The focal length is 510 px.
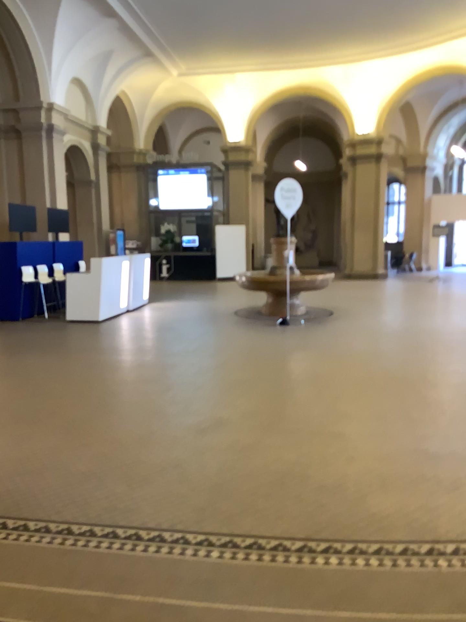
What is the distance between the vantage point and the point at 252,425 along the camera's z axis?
13.5ft

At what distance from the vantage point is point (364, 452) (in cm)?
361

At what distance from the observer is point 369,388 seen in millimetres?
4988

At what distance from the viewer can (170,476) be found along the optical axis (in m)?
3.24

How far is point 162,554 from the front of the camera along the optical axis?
2.45 meters

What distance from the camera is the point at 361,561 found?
2.39 metres

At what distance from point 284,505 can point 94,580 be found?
1.11 metres

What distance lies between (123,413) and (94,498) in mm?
1443

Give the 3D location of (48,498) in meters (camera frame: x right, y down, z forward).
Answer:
(-1.07, 1.13, 2.97)

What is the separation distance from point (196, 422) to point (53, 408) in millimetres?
1338

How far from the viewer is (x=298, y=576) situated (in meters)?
2.29

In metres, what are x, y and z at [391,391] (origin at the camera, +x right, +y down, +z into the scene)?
(1.53, 0.84, 4.91)

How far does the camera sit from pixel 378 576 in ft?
7.48

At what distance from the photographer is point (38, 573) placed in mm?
2301

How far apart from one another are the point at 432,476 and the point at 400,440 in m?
0.60

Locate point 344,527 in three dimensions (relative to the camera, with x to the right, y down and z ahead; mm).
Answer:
(592, 1172, 2672)
